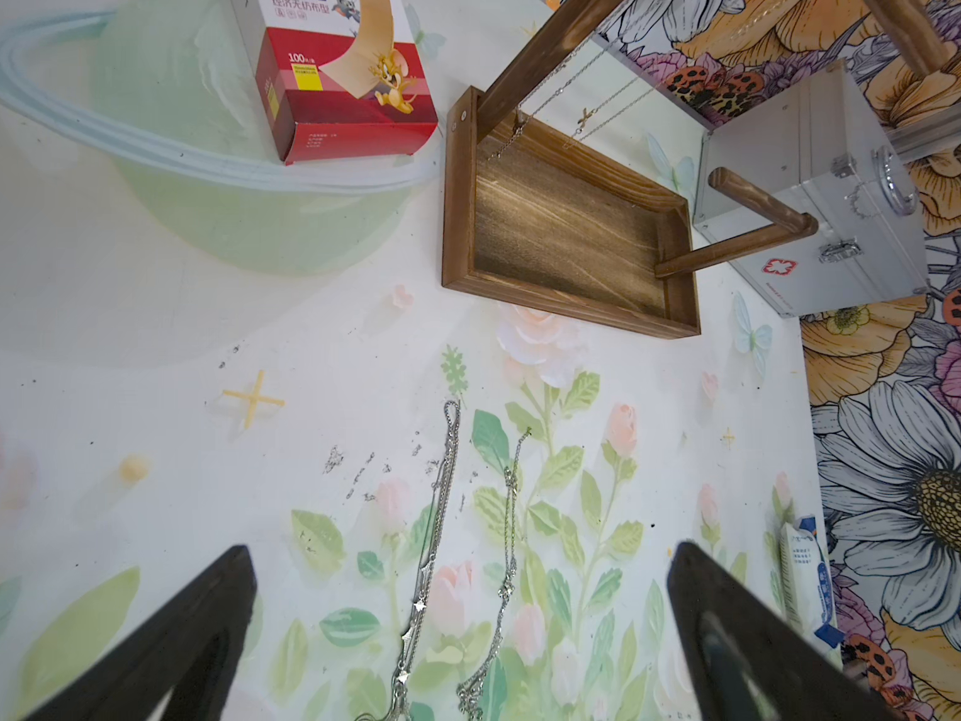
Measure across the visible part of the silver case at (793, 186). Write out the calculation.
True size: about 28.6 cm
Endpoints: (750, 110), (860, 303)
Apparent size = sqrt((860 - 750)^2 + (303 - 110)^2) = 222 px
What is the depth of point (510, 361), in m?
0.36
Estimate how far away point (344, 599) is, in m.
0.26
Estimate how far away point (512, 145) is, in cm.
39.6
